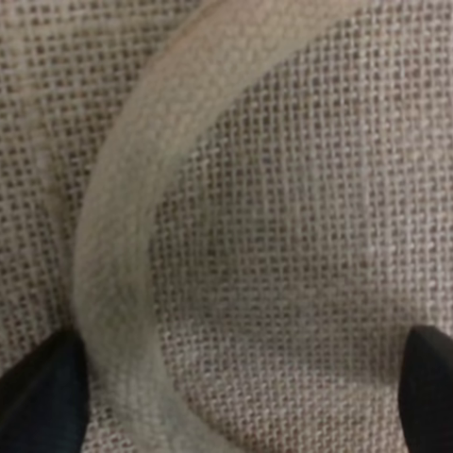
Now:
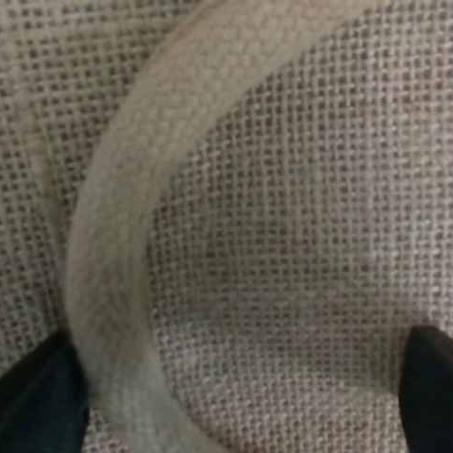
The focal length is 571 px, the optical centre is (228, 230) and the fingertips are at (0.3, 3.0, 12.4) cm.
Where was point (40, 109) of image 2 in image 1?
[45, 104]
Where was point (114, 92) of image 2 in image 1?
[117, 89]
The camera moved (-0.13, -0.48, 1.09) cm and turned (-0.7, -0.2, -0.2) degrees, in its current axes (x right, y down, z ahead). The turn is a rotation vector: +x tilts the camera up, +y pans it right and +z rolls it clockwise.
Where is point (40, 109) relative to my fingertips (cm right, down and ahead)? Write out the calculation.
In image 1: (45, 104)
Lens distortion: small
Without the rotation = (45, 104) rotated by (0.7, 0.2, 0.2) degrees = (47, 96)
Disparity in y = 96 - 109 = -13 px
Pixels from centre = 96 - 230 = -134 px
Depth = (focal length * move down - pixels from centre * move ahead) / disparity = (571 * (-0.48) - (-134) * 1.09) / (-13) = (-274.08 - (-146.06)) / (-13) = -128.02 / (-13) = 9.8 cm
Right of the camera = (x - centre x) * depth / focal length = (40 - 228) * 9.8 / 571 = -3.2 cm
Down from the camera = (y - centre y) * depth / focal length = (109 - 230) * 9.8 / 571 = -2.1 cm
Offset = (right, down, depth) - fingertips = (-3.2, -2.1, 9.8) - (0.3, 3.0, 12.4) = (-3.5, -5.1, -2.6) cm
Is that point where the fingertips would close? no
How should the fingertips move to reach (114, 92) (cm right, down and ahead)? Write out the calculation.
In image 1: (117, 89)
Lens distortion: small
Without the rotation = (117, 89) rotated by (0.7, 0.2, 0.2) degrees = (119, 81)
Disparity in y = 81 - 92 = -11 px
Pixels from centre = 81 - 230 = -149 px
Depth = (focal length * move down - pixels from centre * move ahead) / disparity = (571 * (-0.48) - (-149) * 1.09) / (-11) = (-274.08 - (-162.41)) / (-11) = -111.67 / (-11) = 10.2 cm
Right of the camera = (x - centre x) * depth / focal length = (114 - 228) * 10.2 / 571 = -2.0 cm
Down from the camera = (y - centre y) * depth / focal length = (92 - 230) * 10.2 / 571 = -2.5 cm
Offset = (right, down, depth) - fingertips = (-2.0, -2.5, 10.2) - (0.3, 3.0, 12.4) = (-2.3, -5.5, -2.2) cm
Is that point where the fingertips would close? no
